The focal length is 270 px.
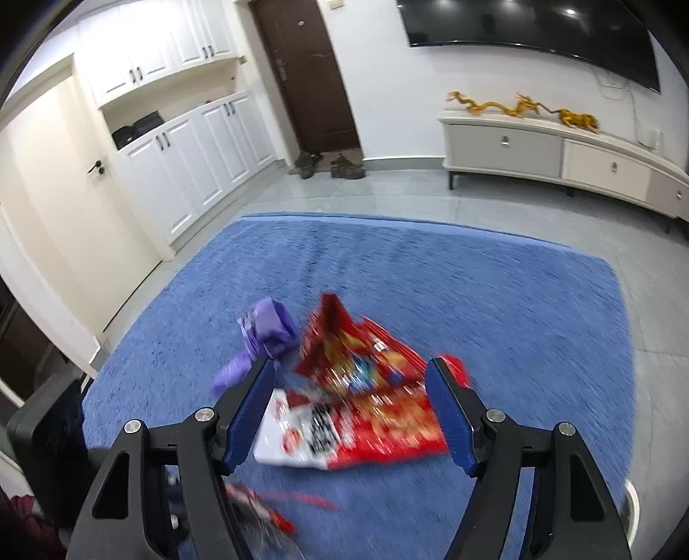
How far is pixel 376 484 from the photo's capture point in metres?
0.134

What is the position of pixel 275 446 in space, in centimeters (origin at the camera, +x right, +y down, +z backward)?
(-5.1, 10.6, -15.6)

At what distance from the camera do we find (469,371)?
17.2 centimetres

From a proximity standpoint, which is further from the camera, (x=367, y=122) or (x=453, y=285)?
(x=367, y=122)

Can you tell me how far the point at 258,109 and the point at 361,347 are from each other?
2.824 meters

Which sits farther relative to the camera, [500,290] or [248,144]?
[248,144]

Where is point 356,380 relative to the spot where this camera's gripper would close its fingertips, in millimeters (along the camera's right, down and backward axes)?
(3, 18, -31)

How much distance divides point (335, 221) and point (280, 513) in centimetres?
33.8

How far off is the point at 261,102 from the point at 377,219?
2.602 m

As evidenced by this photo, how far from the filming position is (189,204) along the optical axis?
68.67 inches

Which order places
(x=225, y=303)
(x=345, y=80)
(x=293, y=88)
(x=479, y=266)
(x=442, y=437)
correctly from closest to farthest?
(x=442, y=437) < (x=479, y=266) < (x=225, y=303) < (x=345, y=80) < (x=293, y=88)

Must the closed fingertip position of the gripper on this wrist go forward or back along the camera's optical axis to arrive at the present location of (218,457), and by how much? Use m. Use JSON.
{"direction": "back", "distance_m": 0.071}

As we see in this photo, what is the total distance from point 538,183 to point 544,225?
469 mm

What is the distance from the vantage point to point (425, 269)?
0.834 ft

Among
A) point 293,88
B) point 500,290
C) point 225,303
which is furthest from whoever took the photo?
point 293,88

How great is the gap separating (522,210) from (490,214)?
7.06 inches

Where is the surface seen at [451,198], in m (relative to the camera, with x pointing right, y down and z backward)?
(0.519, -0.489, -1.238)

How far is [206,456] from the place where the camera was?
5.4cm

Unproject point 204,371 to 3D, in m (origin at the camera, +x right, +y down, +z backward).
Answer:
(-0.146, 0.078, -0.230)

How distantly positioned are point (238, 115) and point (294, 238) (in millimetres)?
2404

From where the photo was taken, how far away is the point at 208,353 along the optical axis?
0.808ft

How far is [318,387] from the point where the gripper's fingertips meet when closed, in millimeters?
53

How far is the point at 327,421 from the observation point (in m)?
0.170

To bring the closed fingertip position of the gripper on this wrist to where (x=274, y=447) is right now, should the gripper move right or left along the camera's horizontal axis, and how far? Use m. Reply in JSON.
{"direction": "left", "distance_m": 0.053}

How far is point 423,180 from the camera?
1.453m

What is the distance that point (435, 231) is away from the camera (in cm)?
29.2

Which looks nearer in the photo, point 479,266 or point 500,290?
point 500,290
